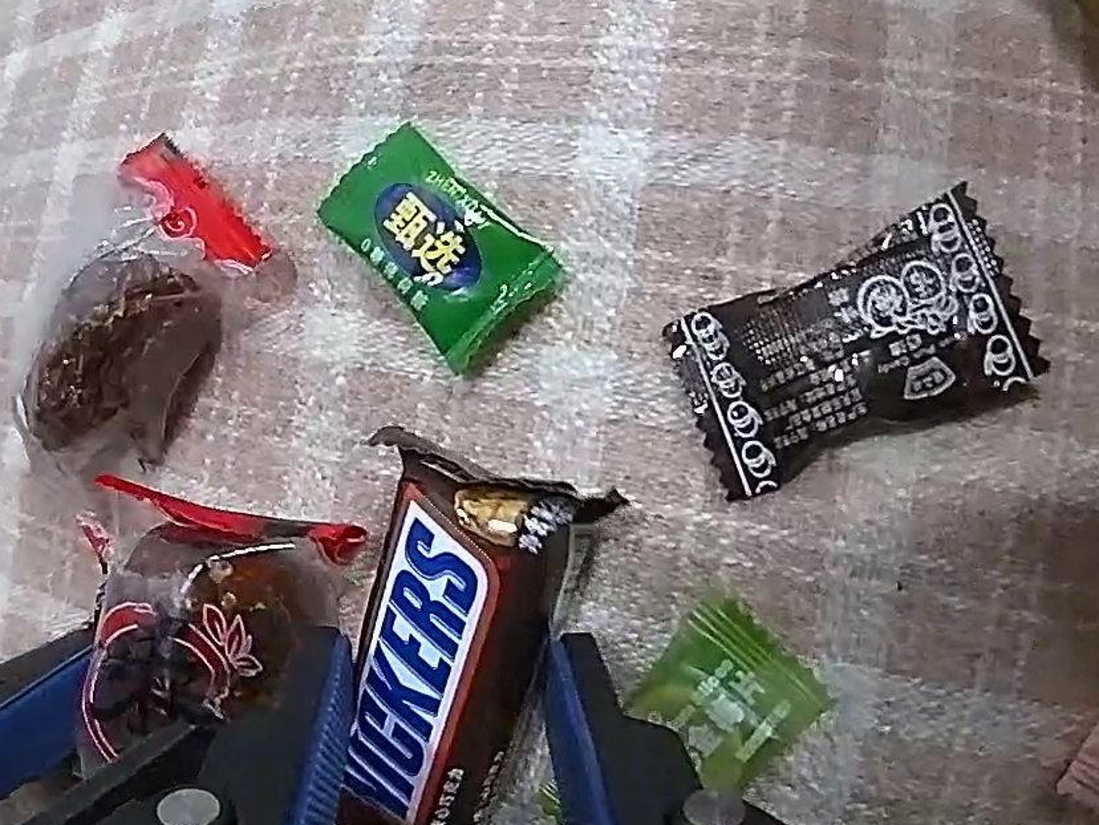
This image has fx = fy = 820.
[request] Sweeping a sheet leftward across the whole view, which ends up covered first: the pale green packet at (728, 699) or the green candy at (442, 247)? Return JSON.
[reply] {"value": "the pale green packet"}
[request] If the black candy at (860, 340) and the green candy at (442, 247) were accidentally swapped, on which side of the black candy at (860, 340) would the green candy at (442, 247) then be, right or left? Return JSON.
[reply] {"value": "right"}
[request] If the image is revealed gradually from the bottom up, which of the green candy at (442, 247) or the pale green packet at (728, 699) appears first? Return JSON.
[reply] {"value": "the pale green packet"}
